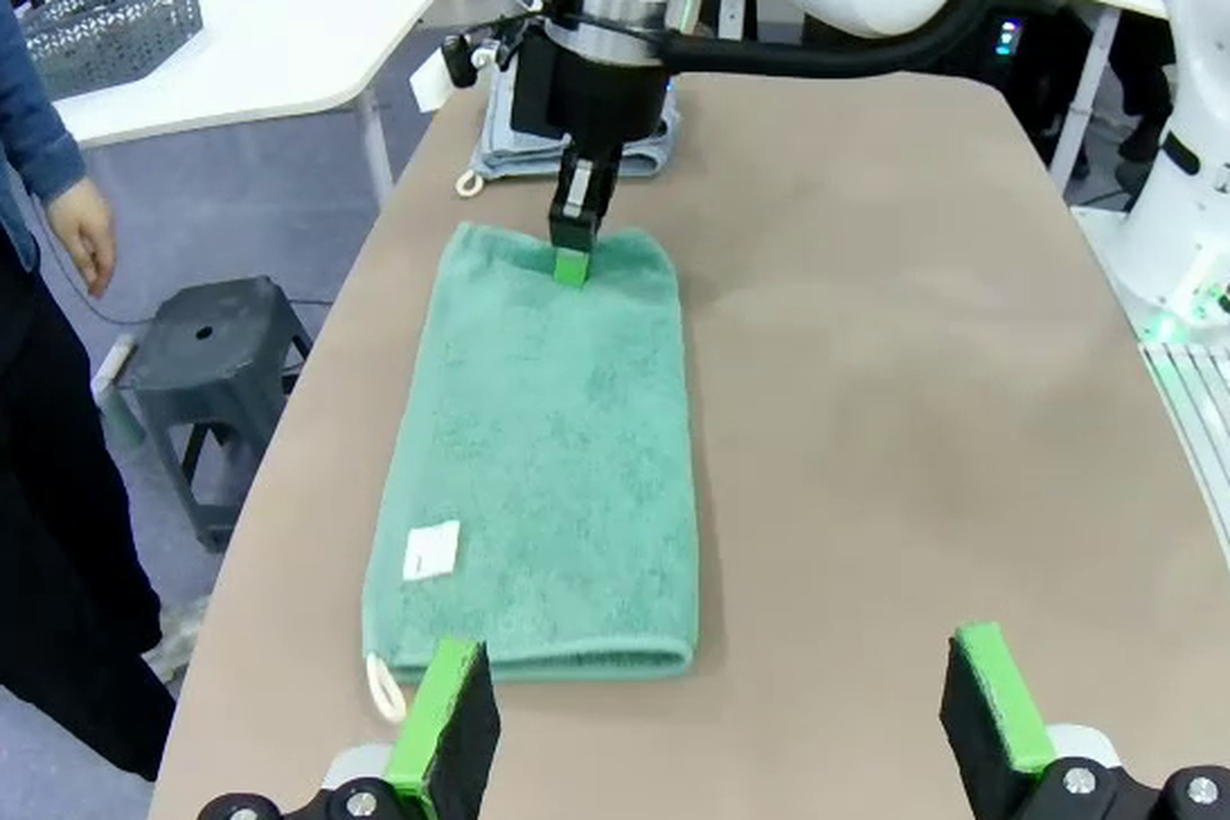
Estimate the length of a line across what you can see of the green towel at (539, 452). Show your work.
Physical span: about 17.1 cm
Endpoints: (395, 452), (690, 452)
Span in pixels = 690 - 395 = 295 px
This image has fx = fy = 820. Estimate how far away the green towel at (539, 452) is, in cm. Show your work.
Depth = focal length * physical span / span in pixels = 820 * 17.1 / 295 = 47.5 cm
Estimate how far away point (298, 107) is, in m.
0.80
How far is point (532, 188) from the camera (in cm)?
65.5
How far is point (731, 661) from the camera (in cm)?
39.0
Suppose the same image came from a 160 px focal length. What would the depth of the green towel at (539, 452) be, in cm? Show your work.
Depth = focal length * physical span / span in pixels = 160 * 17.1 / 295 = 9.3 cm
